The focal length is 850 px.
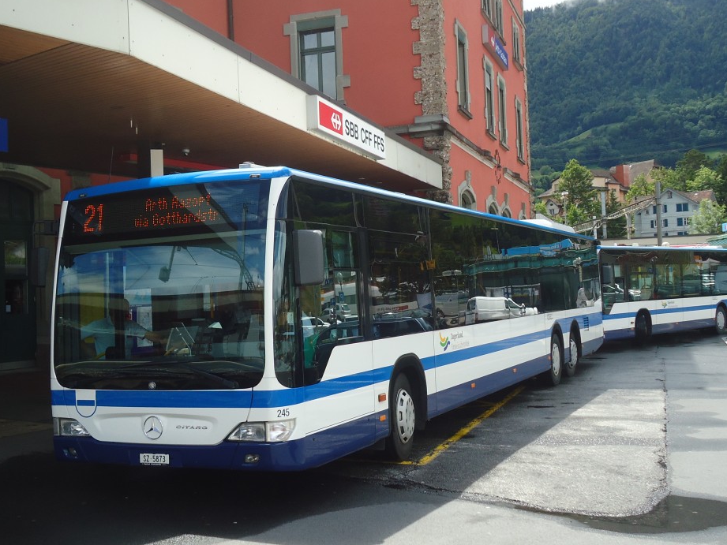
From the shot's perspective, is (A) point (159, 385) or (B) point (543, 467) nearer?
(A) point (159, 385)

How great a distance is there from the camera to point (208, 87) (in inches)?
416

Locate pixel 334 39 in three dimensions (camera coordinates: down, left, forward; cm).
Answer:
(-611, 76, 2224)

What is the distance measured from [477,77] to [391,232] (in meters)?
18.6

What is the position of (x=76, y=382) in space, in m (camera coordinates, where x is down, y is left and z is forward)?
(0.92, 2.41, 7.17)

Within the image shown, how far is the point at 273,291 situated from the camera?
6.58m

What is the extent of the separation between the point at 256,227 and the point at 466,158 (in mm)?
17643

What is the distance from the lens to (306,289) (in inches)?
273

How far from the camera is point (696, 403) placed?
1246 cm

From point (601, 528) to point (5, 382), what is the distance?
38.9 ft

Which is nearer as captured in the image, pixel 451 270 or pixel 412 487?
pixel 412 487

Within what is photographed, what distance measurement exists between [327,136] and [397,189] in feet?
23.7

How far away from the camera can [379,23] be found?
2163 cm

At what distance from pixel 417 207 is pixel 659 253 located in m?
16.9

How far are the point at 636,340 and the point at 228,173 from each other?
833 inches

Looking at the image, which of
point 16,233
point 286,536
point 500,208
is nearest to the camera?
point 286,536

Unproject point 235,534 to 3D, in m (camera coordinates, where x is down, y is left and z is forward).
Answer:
(1.93, 0.94, 6.32)

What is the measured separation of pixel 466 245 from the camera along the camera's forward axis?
10997mm

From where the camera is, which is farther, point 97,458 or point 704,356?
point 704,356

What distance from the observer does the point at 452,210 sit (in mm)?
10664

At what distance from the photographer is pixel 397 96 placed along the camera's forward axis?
2162 cm

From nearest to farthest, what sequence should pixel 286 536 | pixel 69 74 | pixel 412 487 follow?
pixel 286 536
pixel 412 487
pixel 69 74

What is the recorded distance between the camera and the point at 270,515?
6.85 meters
